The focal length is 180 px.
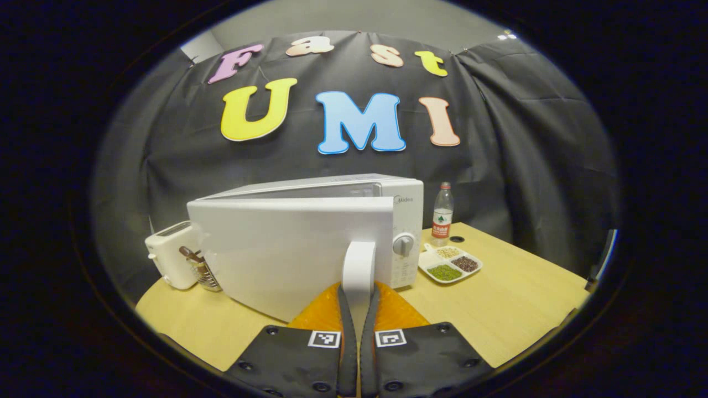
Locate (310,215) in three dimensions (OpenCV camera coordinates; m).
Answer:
(-0.036, 0.012, 0.137)

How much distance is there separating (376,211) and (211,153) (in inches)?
29.90

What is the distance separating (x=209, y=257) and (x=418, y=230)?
1.186ft

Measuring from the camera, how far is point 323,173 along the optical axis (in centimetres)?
68.2

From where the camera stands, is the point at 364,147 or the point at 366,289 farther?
the point at 364,147

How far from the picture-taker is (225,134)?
53.1 cm

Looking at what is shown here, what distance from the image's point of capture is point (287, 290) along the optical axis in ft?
0.540

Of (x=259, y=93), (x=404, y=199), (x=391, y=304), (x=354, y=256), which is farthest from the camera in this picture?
(x=259, y=93)

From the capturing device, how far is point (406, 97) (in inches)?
27.90

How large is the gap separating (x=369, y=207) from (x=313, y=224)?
0.047 metres

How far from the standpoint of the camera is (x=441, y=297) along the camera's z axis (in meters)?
0.297

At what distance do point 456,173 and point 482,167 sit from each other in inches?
8.14

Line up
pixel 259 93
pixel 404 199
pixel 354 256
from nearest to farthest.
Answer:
pixel 354 256 → pixel 404 199 → pixel 259 93

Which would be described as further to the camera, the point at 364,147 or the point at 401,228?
the point at 364,147

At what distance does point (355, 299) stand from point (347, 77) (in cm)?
90.2

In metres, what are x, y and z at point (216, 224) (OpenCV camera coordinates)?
(-0.162, 0.030, 0.159)

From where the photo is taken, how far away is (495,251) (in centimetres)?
42.9

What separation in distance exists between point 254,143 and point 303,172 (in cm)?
24.7

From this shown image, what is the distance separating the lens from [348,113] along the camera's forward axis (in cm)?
66.0

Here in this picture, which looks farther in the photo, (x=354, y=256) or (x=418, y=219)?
(x=418, y=219)

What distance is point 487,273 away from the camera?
337 mm

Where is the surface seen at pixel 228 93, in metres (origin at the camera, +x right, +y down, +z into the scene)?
(-0.585, -0.572, 0.504)

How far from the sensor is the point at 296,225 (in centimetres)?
14.0
